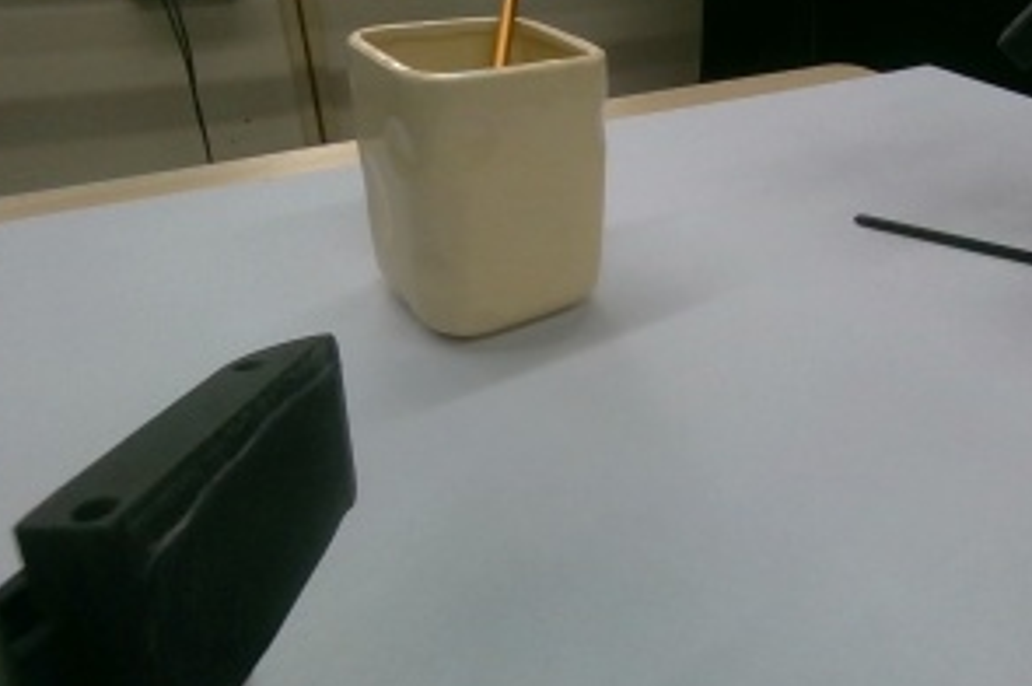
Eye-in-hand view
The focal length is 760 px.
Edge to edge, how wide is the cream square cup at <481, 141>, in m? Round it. 0.09 m
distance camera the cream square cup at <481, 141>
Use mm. 265 mm
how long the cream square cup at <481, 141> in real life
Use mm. 137 mm
